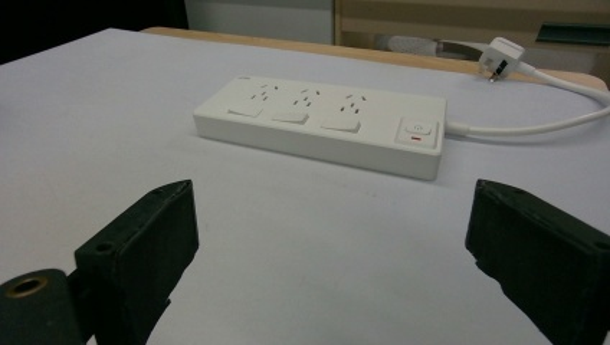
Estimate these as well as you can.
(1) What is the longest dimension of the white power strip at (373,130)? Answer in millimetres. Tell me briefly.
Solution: The estimated length of the white power strip at (373,130) is 212 mm.
